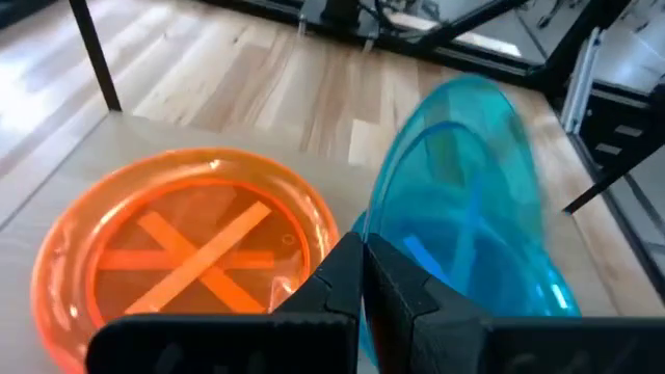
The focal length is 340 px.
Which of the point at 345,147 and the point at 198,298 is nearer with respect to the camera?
the point at 198,298

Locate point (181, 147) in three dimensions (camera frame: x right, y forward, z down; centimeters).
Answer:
(-12.1, 26.4, -3.4)

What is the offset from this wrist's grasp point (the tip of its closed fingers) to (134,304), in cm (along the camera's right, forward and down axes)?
(-12.0, 7.3, 4.4)

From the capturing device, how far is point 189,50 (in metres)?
0.443

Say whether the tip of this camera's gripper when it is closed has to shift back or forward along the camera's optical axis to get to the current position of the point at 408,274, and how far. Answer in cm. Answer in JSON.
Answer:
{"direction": "back", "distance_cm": 3.6}

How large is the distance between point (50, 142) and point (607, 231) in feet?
1.892

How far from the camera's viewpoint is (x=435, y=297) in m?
0.064

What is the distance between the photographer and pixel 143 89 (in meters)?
0.371

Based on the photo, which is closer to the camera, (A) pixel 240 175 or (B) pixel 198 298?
(B) pixel 198 298

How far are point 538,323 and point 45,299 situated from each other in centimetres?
20.9

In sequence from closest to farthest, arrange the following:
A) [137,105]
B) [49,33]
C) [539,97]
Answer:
[137,105] → [49,33] → [539,97]

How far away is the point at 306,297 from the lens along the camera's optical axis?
0.064m

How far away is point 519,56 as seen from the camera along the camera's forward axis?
618mm

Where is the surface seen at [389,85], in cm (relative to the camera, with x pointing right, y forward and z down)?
(7.9, 49.1, -15.2)

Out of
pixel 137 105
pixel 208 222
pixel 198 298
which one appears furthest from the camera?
pixel 137 105

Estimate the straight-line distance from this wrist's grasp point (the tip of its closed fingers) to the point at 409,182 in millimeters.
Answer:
49

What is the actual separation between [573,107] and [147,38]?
62.3cm

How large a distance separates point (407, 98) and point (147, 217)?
1.235 feet

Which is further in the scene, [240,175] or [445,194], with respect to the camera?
[240,175]

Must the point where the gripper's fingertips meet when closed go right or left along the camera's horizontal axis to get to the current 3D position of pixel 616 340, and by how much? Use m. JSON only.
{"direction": "right", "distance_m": 0.020}

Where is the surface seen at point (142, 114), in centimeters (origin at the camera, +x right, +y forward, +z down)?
(-19.8, 34.4, -7.8)

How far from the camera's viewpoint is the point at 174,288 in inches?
7.63

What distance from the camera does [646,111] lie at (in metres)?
0.582

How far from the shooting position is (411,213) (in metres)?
0.146

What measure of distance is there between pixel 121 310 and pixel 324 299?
167 millimetres

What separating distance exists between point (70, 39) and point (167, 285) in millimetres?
383

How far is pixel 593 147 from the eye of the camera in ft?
2.092
